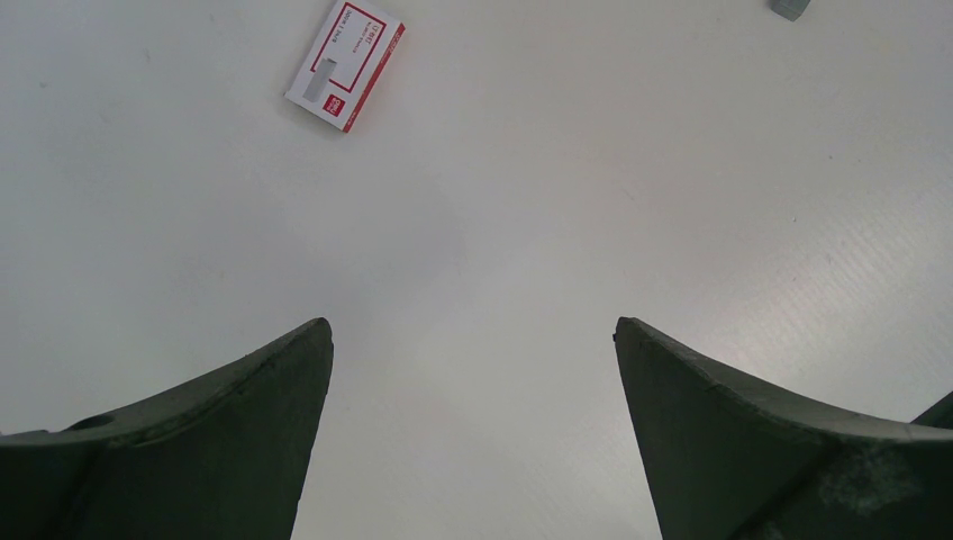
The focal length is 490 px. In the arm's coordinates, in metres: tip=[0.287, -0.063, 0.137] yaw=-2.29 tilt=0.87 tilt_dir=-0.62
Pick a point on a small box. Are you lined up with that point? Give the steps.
Small box: at (359, 36)
Where the gripper would land if lowered straight down: (503, 301)
Error right in the image ≈ -0.077 m
Error up in the image ≈ 0.148 m
Image right, in the arm's axes = (cos(yaw), sin(yaw)) = (cos(-2.29), sin(-2.29)) = (-0.659, -0.752)
Image up, in the arm's axes = (-sin(yaw), cos(yaw)) = (0.752, -0.659)
Move = error right · image right + error up · image up = -0.077 · (-0.659, -0.752) + 0.148 · (0.752, -0.659) = (0.162, -0.040) m
Goal = tip + move = (0.287, -0.063) + (0.162, -0.040) = (0.449, -0.103) m
Length of the move = √(0.162² + (-0.040)²) = 0.167 m
Lined up (within 0.02 m)? 0.167 ≥ 0.02, so no
